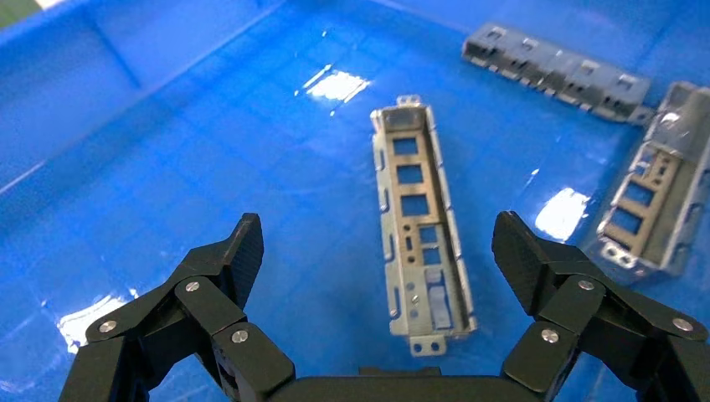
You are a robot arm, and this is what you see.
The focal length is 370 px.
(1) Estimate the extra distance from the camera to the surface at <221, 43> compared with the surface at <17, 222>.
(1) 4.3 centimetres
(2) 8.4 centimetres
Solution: (2) 8.4 centimetres
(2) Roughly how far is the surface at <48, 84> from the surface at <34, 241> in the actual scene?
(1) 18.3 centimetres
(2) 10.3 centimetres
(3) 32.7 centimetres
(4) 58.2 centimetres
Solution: (2) 10.3 centimetres
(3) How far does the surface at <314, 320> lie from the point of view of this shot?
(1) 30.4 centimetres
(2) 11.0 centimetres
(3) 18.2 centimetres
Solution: (3) 18.2 centimetres
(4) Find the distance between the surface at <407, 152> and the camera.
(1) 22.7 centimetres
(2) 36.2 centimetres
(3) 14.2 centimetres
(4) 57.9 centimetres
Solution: (1) 22.7 centimetres
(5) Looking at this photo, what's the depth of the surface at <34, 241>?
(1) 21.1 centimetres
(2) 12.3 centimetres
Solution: (1) 21.1 centimetres
